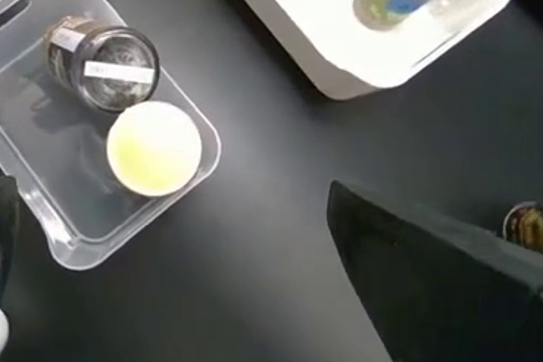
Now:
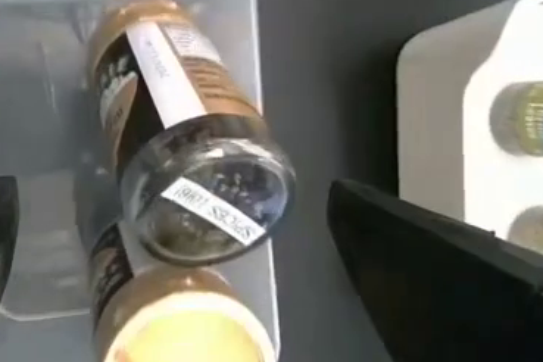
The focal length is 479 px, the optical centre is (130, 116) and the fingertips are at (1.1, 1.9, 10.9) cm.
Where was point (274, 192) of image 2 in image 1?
[132, 43]
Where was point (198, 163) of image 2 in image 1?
[91, 53]
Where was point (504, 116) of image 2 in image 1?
out of view
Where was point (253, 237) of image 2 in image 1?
[151, 76]
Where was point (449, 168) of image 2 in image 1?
[269, 1]
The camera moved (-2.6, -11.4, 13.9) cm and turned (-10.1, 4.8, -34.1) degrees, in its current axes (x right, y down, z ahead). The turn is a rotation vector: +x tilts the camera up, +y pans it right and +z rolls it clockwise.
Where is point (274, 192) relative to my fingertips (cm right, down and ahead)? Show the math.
Match in image 1: (132, 43)
Lens distortion: small
With the camera's turn undone = (132, 43) rotated by (10.1, -4.8, 34.1) degrees = (161, -39)
Shift in y = -39 - 192 = -231 px
Pixels from centre = -39 - 116 = -155 px
Depth = (focal length * move down - pixels from centre * move ahead) / shift = (479 * (-11.4) - (-155) * 13.9) / (-231) = (-5460.6 - (-2154.5)) / (-231) = -3306.1 / (-231) = 14.3 cm
Right of the camera = (x - centre x) * depth / focal length = (274 - 130) * 14.3 / 479 = 4.3 cm
Down from the camera = (y - centre y) * depth / focal length = (192 - 116) * 14.3 / 479 = 2.3 cm
Offset = (right, down, depth) - fingertips = (4.3, 2.3, 14.3) - (1.1, 1.9, 10.9) = (3.2, 0.4, 3.4) cm
Is that point where the fingertips would close? no
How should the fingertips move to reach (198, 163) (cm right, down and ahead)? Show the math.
Match in image 1: (91, 53)
Lens distortion: small
With the camera's turn undone = (91, 53) rotated by (10.1, -4.8, 34.1) degrees = (120, -55)
Shift in y = -55 - 163 = -218 px
Pixels from centre = -55 - 116 = -171 px
Depth = (focal length * move down - pixels from centre * move ahead) / shift = (479 * (-11.4) - (-171) * 13.9) / (-218) = (-5460.6 - (-2376.9)) / (-218) = -3083.7 / (-218) = 14.1 cm
Right of the camera = (x - centre x) * depth / focal length = (198 - 130) * 14.1 / 479 = 2.0 cm
Down from the camera = (y - centre y) * depth / focal length = (163 - 116) * 14.1 / 479 = 1.4 cm
Offset = (right, down, depth) - fingertips = (2.0, 1.4, 14.1) - (1.1, 1.9, 10.9) = (0.9, -0.5, 3.2) cm
Is that point where the fingertips would close? no
